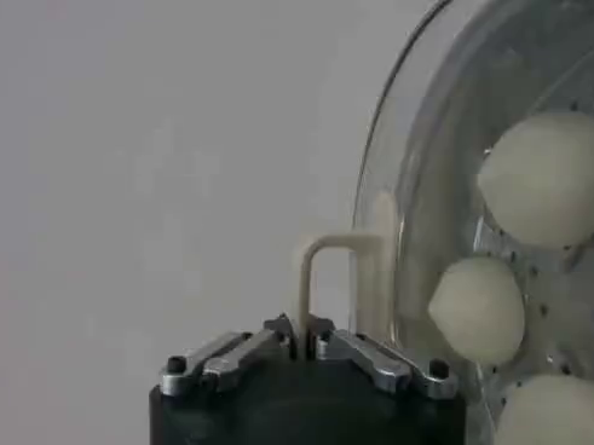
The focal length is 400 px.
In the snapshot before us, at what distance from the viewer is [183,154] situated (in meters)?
0.49

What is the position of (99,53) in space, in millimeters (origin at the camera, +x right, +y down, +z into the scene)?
(-239, -204, 469)

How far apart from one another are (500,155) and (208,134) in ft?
1.17

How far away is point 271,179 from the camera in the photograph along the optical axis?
0.50 metres

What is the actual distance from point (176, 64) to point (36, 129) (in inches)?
7.34

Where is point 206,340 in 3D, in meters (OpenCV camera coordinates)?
(-0.120, 0.156, 0.521)

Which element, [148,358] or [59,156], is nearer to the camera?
[59,156]

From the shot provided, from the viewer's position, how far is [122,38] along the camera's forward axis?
0.47 metres

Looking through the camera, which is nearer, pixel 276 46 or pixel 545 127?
pixel 545 127

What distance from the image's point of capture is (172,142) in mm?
486

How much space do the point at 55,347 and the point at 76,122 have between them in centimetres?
29.3

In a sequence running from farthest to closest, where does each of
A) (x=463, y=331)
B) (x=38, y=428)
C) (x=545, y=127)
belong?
(x=38, y=428) > (x=463, y=331) > (x=545, y=127)

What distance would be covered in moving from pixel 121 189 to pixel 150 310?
16.2 centimetres

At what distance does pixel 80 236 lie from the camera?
1.588ft

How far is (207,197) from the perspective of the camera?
498 millimetres

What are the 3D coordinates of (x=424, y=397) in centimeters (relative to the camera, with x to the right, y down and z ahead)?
(4.1, 5.6, 12.9)

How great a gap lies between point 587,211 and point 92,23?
525 mm

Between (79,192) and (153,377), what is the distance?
26.3cm

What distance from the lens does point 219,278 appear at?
51.8 cm

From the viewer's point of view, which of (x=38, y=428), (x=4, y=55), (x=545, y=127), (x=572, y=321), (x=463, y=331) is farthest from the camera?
(x=38, y=428)

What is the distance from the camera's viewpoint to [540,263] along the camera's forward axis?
249 millimetres

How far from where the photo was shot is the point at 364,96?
508mm

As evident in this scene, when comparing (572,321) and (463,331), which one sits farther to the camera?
(463,331)
